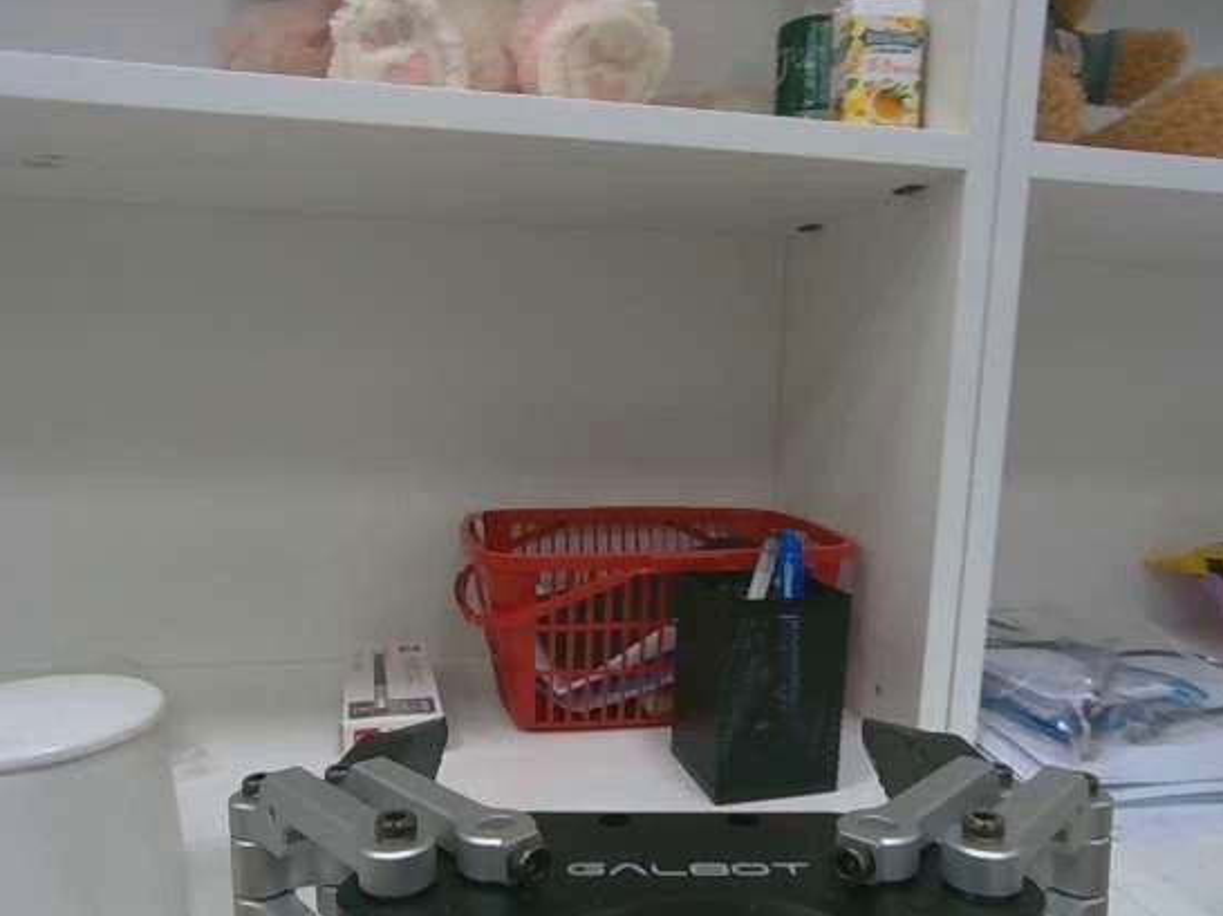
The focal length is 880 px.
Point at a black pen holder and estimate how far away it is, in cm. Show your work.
Pixel: (760, 688)
Edge pixels: (678, 688), (843, 690)
Span in the image = sqrt((843 - 678)^2 + (690 - 688)^2) = 165 px
Actual span: about 8.9 cm
Distance = focal length * actual span / span in the image = 880 * 8.9 / 165 = 47.5 cm
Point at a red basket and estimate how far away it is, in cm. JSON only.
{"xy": [601, 608], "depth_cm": 51.7}
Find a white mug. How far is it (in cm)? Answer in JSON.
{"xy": [34, 843], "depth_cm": 27.9}
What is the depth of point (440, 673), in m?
0.645
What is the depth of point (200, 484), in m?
0.624
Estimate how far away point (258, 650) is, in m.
0.650
